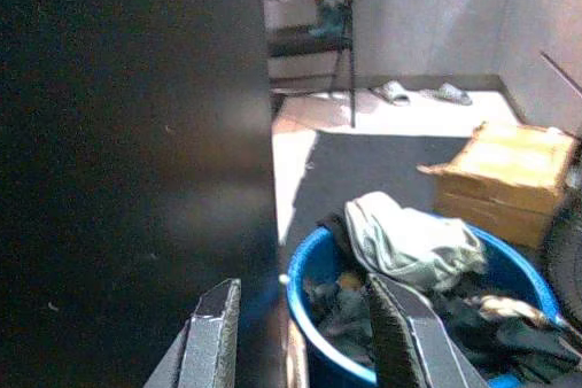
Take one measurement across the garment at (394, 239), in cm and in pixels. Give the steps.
Actual span ≈ 19.7 cm
Edge pixels: (344, 222), (483, 270)
Apparent span = sqrt((483 - 344)^2 + (270 - 222)^2) = 147 px
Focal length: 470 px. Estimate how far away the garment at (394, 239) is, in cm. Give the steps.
Depth = focal length * actual span / apparent span = 470 * 19.7 / 147 = 63.0 cm
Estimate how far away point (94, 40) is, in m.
0.15
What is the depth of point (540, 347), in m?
0.44
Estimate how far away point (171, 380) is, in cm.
7.7
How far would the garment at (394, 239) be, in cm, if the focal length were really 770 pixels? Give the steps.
Depth = focal length * actual span / apparent span = 770 * 19.7 / 147 = 103.2 cm
